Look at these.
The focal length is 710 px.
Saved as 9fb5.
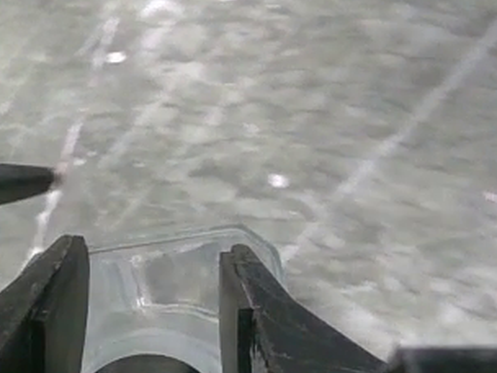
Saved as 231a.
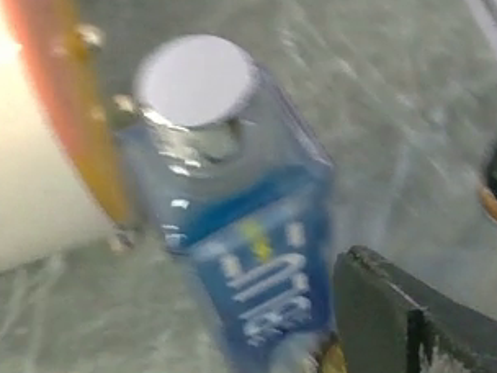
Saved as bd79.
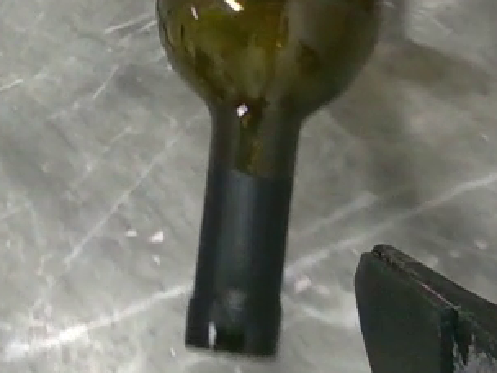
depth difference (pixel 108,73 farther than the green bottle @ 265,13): 122 mm
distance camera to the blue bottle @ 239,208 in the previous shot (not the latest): 225 mm
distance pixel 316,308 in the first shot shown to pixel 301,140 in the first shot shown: 82 mm
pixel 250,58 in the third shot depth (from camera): 218 mm
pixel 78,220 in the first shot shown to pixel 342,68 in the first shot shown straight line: 161 mm
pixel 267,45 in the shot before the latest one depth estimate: 595 mm
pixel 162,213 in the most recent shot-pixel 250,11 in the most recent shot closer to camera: pixel 250,11 in the most recent shot
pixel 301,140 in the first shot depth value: 351 mm
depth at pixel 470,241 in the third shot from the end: 330 mm
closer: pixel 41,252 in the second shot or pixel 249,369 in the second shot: pixel 249,369 in the second shot
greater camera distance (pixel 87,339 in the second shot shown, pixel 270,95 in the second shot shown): pixel 87,339 in the second shot shown
